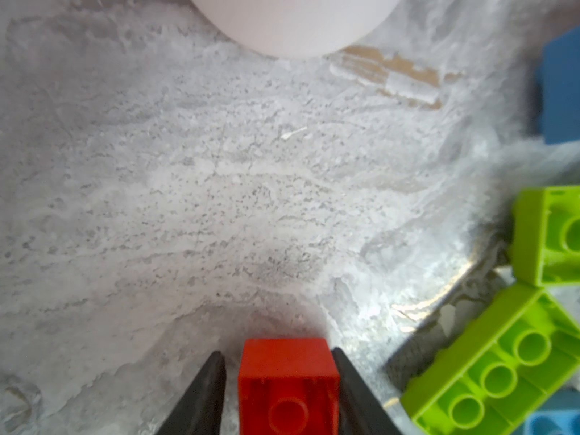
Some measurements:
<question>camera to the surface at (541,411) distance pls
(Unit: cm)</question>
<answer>10.1</answer>
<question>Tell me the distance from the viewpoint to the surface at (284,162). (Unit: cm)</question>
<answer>9.1</answer>
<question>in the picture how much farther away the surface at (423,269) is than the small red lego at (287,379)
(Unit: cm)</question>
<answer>2.3</answer>
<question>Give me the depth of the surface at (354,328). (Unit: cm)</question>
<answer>10.0</answer>
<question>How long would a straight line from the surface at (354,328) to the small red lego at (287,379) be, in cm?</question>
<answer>3.6</answer>
